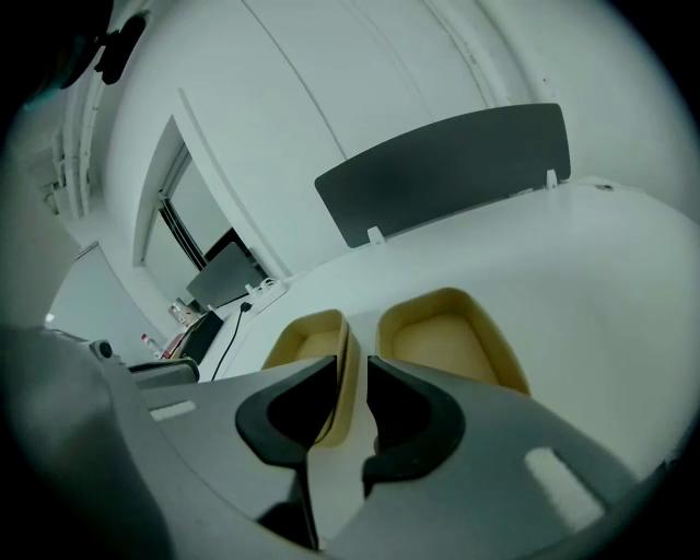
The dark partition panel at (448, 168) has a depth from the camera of 0.339 meters.
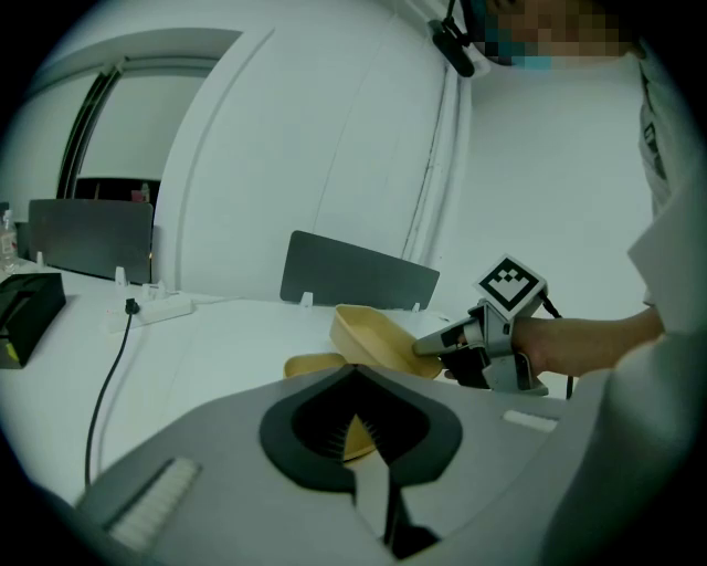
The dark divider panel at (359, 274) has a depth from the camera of 0.640 meters.
